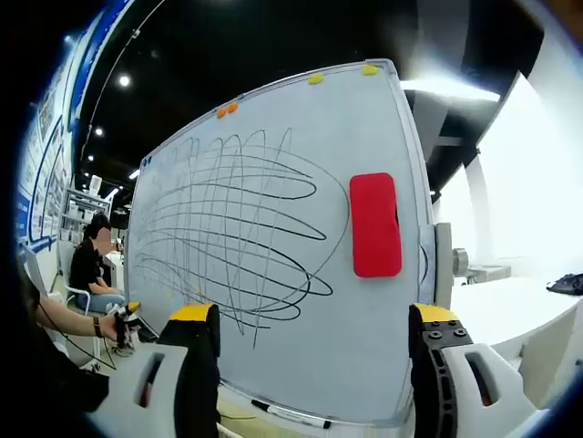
Depth to the spot at pixel [281, 193], please. Report lengths in mm. No need to be exact. Digits only. -> 259
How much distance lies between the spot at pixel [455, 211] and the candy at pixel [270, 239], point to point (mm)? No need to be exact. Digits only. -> candy not visible
